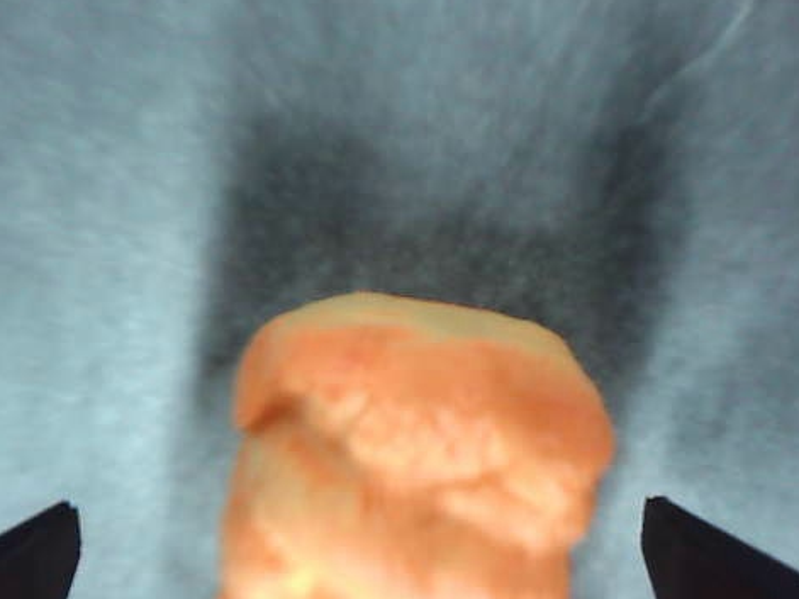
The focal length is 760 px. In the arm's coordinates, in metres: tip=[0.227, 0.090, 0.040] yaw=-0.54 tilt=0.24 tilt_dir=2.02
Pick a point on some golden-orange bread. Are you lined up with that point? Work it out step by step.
Golden-orange bread: pixel (414, 530)
Where the gripper would land: (365, 524)
Gap right in the image ≈ 0.010 m
Gap up in the image ≈ 0.007 m
Image right, in the arm's axes = (cos(yaw), sin(yaw)) = (cos(-0.54), sin(-0.54)) = (0.858, -0.514)
Image up, in the arm's axes = (-sin(yaw), cos(yaw)) = (0.514, 0.858)
Move = gap right · image right + gap up · image up = 0.010 · (0.858, -0.514) + 0.007 · (0.514, 0.858) = (0.012, 0.001) m
New position = tip + move = (0.227, 0.090) + (0.012, 0.001) = (0.239, 0.091) m
Distance to move = √(0.012² + 0.001²) = 0.012 m
Lined up (within 0.02 m)? 0.012 < 0.02, so yes
